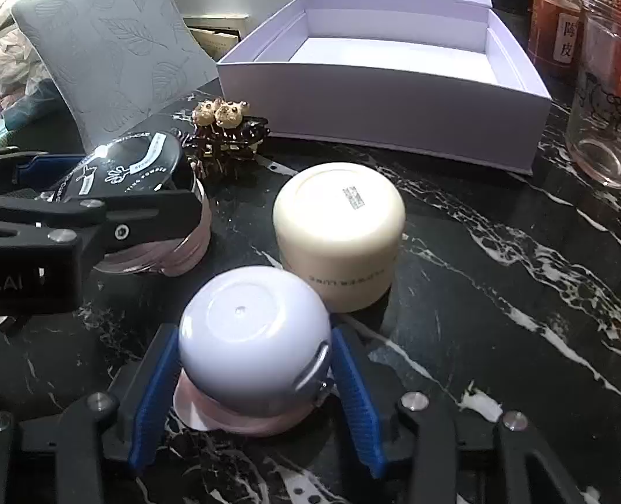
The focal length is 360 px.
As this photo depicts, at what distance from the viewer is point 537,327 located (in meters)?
0.148

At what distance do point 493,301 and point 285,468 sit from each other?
0.121 metres

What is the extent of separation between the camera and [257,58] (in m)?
0.269

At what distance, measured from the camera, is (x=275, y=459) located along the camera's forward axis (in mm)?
124

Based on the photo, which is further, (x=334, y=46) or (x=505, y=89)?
(x=334, y=46)

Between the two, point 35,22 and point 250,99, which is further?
point 35,22

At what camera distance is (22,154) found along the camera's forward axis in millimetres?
128

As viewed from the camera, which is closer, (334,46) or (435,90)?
(435,90)

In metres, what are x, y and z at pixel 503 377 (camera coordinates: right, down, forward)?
(0.088, 0.056, 0.136)

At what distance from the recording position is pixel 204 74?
84.5 centimetres

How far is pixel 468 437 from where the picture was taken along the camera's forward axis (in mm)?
73

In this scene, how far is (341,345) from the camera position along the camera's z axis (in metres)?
0.107

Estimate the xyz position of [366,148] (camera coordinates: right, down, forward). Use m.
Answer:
(0.040, -0.070, 0.236)

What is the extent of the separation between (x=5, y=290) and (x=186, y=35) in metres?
0.983

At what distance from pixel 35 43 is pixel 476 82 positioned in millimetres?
848

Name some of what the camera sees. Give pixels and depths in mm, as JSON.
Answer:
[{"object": "cream jar", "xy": [340, 226], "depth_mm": 131}, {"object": "white round jar", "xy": [255, 339], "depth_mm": 98}]

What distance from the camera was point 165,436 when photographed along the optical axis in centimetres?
12.9

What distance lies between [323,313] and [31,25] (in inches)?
34.12
